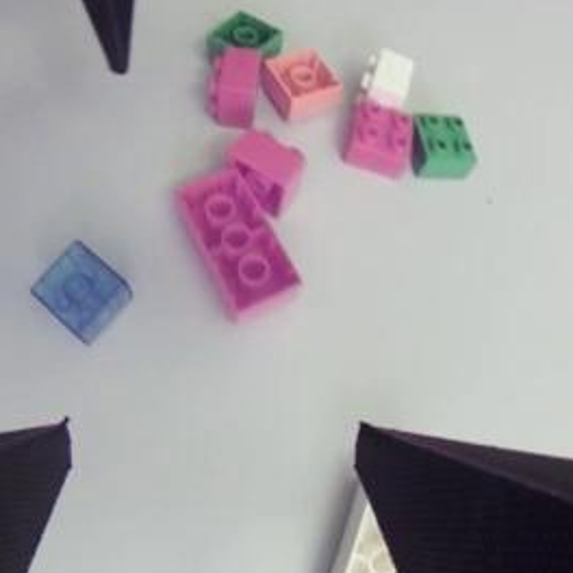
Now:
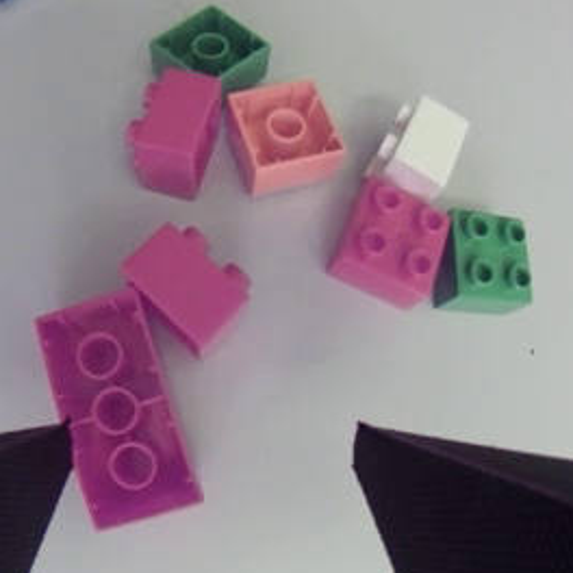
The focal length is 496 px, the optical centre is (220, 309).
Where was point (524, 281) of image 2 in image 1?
[467, 147]
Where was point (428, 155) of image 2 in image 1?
[392, 81]
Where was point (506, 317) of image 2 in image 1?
[465, 181]
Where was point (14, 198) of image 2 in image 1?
[127, 139]
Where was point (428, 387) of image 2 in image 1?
[422, 223]
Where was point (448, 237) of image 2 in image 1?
[414, 128]
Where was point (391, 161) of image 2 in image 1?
[370, 88]
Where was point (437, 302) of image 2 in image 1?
[415, 169]
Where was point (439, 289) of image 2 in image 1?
[414, 158]
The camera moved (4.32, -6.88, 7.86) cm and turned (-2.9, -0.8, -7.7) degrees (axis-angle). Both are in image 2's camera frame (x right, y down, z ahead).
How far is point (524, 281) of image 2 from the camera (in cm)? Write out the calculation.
In image 1: (467, 147)
Lens distortion: too large to triangulate
Estimated depth ≈ 14.5 cm
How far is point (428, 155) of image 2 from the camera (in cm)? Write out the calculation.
In image 1: (392, 81)
Lens distortion: too large to triangulate
Estimated depth ≈ 14.2 cm
